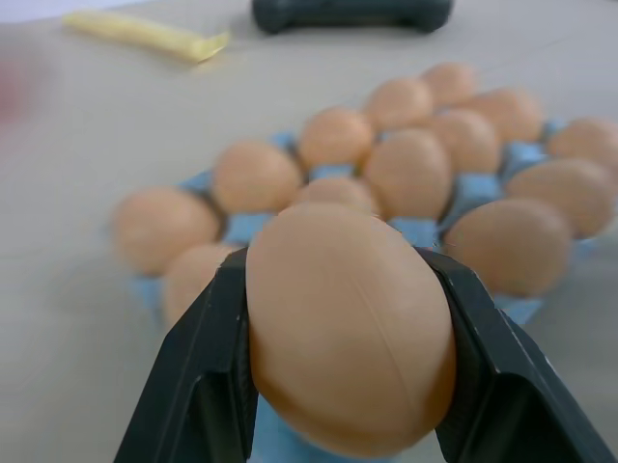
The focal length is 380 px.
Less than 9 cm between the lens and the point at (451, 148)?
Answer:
no
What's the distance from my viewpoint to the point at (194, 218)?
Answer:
about 16.0 cm
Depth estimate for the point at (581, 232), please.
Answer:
about 15.8 cm
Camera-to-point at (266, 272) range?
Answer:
about 7.0 cm
